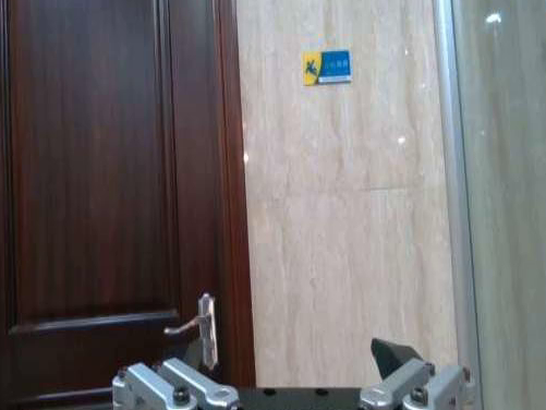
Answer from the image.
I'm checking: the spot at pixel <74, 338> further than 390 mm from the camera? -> Yes
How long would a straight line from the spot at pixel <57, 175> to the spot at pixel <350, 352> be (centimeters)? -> Approx. 76.2 cm
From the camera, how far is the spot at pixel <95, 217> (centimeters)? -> Approx. 86.7 cm
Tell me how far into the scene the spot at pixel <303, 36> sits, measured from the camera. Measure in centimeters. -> Approx. 84.4 cm
